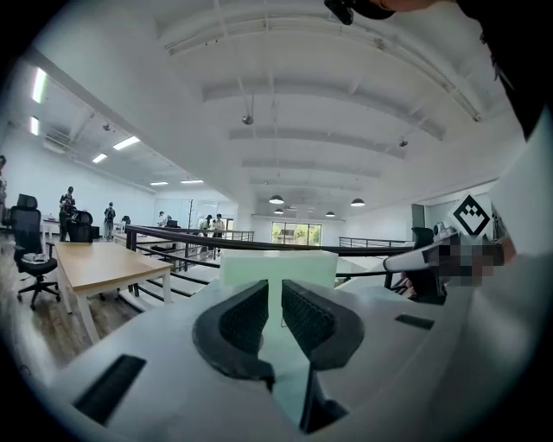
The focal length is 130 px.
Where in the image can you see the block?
(277, 267)

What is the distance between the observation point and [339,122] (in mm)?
2600

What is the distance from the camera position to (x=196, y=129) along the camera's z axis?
2130 millimetres

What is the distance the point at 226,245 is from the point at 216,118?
326.3cm

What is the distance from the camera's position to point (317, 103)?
2.166 m

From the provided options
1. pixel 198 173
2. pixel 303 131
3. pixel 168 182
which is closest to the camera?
pixel 198 173

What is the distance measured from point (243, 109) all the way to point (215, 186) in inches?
82.31

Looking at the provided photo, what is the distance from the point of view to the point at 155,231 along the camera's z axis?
3.693ft

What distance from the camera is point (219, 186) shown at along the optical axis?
3.604 meters

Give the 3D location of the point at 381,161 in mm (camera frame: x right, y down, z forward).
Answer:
(3829, -2041, 3685)

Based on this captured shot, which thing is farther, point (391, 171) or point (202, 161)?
point (391, 171)

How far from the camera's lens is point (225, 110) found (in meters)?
2.413

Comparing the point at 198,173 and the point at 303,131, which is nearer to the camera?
the point at 198,173

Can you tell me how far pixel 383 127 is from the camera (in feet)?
7.598

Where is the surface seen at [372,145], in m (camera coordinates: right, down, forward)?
(2.987, -2.232, 3.104)

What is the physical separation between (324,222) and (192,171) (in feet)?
20.574

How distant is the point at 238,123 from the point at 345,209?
6.394 meters

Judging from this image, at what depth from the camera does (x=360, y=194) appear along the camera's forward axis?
236.81 inches
